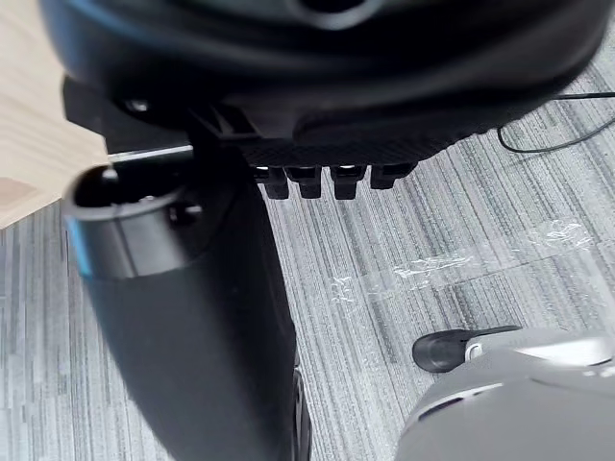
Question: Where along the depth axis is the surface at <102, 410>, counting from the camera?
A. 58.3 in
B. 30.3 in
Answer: B

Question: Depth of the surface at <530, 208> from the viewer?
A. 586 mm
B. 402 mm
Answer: A

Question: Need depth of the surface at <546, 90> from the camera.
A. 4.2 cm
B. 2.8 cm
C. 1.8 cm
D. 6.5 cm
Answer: D

